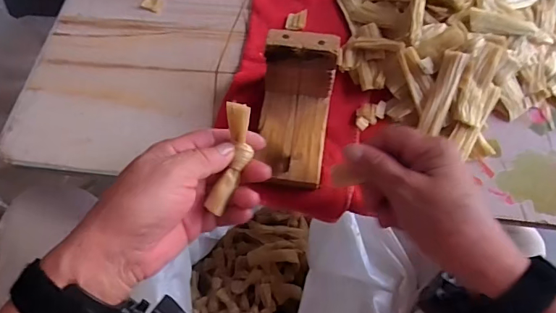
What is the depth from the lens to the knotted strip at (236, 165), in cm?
31.4
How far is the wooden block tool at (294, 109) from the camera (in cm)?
36.1
